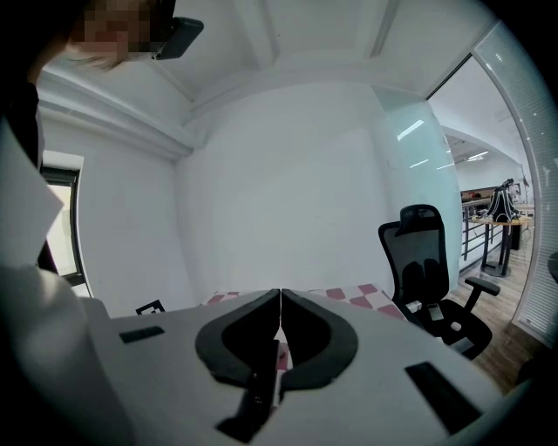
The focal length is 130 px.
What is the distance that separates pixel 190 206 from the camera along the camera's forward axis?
1268mm

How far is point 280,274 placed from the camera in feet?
3.755

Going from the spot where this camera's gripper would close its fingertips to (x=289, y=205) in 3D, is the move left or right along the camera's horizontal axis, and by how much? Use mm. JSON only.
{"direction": "right", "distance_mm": 68}

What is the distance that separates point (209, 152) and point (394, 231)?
5.714 feet

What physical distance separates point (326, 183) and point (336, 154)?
270mm

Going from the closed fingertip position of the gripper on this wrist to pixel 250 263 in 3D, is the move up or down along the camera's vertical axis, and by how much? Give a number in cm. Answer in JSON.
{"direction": "down", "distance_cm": 31.9}

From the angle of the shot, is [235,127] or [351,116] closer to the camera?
[351,116]

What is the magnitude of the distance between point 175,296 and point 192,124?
205.3 centimetres

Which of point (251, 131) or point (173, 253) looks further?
point (173, 253)

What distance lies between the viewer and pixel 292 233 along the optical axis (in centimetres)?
110.0

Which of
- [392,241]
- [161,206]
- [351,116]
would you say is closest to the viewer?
[392,241]

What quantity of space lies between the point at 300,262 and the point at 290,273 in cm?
13.2

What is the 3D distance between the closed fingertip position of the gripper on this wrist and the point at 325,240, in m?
1.026

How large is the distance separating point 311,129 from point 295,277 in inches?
52.34

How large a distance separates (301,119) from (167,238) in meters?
1.802

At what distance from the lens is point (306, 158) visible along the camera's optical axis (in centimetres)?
103.4

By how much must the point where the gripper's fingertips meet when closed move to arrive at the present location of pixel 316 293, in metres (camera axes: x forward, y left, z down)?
(0.406, -0.156, 0.242)

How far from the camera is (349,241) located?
102.7cm

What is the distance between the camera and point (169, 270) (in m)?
1.118

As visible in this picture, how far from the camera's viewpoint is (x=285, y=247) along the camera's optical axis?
1.119m

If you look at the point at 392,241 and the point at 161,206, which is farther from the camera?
the point at 161,206

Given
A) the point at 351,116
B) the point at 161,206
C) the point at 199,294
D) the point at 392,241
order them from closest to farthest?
1. the point at 392,241
2. the point at 351,116
3. the point at 161,206
4. the point at 199,294

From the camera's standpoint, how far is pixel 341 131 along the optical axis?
96.0 cm

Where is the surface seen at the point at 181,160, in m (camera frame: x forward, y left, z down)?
(1.264, 1.196, -0.757)

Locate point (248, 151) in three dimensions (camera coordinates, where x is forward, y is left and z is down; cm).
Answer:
(111.5, 31.4, -67.8)

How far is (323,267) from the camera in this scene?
1.074 meters

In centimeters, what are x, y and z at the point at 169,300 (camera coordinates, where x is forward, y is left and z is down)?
(101.5, 118.0, 81.3)
